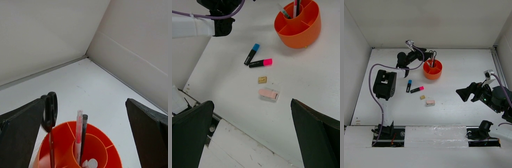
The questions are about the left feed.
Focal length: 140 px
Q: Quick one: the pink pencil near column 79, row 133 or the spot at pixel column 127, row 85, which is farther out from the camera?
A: spot at pixel column 127, row 85
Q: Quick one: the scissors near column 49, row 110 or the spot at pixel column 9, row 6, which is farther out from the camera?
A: spot at pixel column 9, row 6
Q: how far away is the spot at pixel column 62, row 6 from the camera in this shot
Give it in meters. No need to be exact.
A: 0.41
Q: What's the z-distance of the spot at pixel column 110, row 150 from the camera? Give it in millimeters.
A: 256
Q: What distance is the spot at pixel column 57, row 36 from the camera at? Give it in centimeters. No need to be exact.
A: 48
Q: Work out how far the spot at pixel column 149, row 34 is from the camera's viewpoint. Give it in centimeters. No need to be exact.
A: 63
